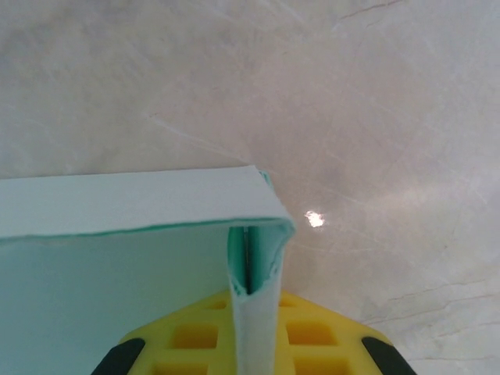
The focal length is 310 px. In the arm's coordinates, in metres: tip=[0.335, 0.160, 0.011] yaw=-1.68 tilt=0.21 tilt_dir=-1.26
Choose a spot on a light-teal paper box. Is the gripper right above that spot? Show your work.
Light-teal paper box: at (117, 258)
Where the gripper would land: (250, 301)
Offset right in the picture ≈ -0.035 m
Offset up in the picture ≈ 0.020 m
Picture right, in the arm's axes = (cos(yaw), sin(yaw)) = (cos(-1.68), sin(-1.68)) = (-0.109, -0.994)
Picture up, in the arm's axes = (-sin(yaw), cos(yaw)) = (0.994, -0.109)
Move = offset right * picture right + offset up * picture up = -0.035 * (-0.109, -0.994) + 0.020 * (0.994, -0.109) = (0.024, 0.033) m
Target = tip + move = (0.335, 0.160) + (0.024, 0.033) = (0.359, 0.193) m
Distance to move = sqrt(0.024^2 + 0.033^2) = 0.041 m
Lined up (within 0.02 m)? 0.041 >= 0.02, so no
